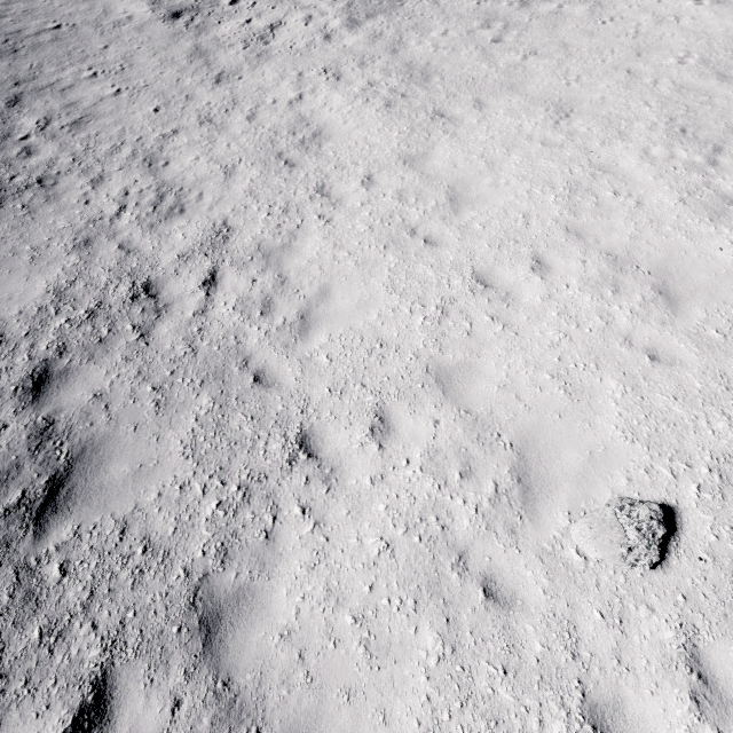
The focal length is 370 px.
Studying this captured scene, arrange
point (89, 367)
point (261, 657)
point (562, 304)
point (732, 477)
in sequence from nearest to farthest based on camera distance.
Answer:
1. point (261, 657)
2. point (732, 477)
3. point (89, 367)
4. point (562, 304)

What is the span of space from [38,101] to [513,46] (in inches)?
520

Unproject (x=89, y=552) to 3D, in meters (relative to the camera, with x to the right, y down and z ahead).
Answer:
(-3.20, 2.15, 4.24)

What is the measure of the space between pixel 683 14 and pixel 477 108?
8326mm

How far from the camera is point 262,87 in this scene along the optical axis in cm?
1045

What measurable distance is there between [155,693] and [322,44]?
16147 millimetres

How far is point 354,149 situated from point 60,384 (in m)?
7.79

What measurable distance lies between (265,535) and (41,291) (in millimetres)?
5727

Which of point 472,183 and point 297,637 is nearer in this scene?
point 297,637

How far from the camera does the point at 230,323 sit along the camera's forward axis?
6.26 meters

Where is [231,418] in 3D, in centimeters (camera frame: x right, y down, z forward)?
(-195, 76, 532)

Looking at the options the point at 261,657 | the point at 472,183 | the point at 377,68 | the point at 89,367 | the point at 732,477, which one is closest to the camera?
the point at 261,657

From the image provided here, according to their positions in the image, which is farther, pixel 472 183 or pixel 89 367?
pixel 472 183

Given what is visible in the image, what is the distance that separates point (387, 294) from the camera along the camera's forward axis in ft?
21.4

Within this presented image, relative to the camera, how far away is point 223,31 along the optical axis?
1220cm

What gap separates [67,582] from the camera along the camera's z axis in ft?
13.3

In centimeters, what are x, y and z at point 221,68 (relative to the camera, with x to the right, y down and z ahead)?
(-432, -889, 1092)

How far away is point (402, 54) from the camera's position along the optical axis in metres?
11.4

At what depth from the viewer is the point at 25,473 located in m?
4.65

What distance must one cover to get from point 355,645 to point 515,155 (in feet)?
31.6

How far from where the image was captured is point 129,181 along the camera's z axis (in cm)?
809

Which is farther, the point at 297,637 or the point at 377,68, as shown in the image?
the point at 377,68

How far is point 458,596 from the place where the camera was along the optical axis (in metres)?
4.09
